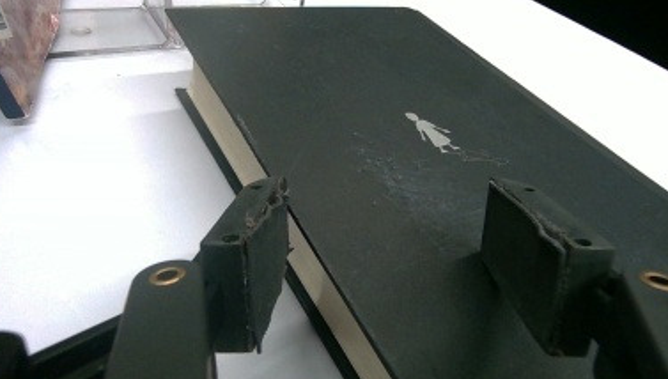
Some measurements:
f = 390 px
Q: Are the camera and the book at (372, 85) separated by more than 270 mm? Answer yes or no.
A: No
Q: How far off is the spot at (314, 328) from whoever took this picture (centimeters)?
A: 13.5 cm
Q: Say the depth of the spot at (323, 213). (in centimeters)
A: 13.0 cm
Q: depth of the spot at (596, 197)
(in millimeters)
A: 176 mm
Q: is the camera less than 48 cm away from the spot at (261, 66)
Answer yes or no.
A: Yes
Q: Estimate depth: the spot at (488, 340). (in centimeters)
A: 9.5 cm
